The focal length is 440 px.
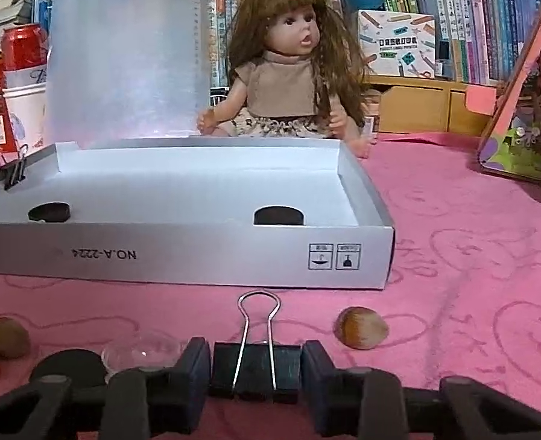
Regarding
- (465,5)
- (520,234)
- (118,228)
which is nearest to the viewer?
(118,228)

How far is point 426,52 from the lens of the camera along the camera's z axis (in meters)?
0.614

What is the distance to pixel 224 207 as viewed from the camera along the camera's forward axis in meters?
0.344

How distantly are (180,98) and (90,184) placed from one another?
214 millimetres

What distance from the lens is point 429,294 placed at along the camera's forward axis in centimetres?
23.5

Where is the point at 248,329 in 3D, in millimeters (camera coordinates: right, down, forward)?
(-10, 51, 204)

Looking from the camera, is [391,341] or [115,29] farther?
[115,29]

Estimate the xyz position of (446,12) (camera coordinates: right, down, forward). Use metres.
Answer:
(0.270, -0.318, 0.601)

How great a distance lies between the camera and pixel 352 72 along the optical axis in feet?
1.810

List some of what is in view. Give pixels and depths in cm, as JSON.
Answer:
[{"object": "binder clip", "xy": [255, 379], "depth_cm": 14.9}]

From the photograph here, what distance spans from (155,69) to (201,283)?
1.381 feet

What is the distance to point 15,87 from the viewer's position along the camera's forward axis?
51.6 cm

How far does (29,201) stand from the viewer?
1.169 feet

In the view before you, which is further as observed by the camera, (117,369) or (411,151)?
(411,151)

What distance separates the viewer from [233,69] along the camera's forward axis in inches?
22.43

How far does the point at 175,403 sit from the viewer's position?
9.1 centimetres

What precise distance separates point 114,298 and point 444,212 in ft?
0.884

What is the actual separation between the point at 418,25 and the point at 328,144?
1.047ft
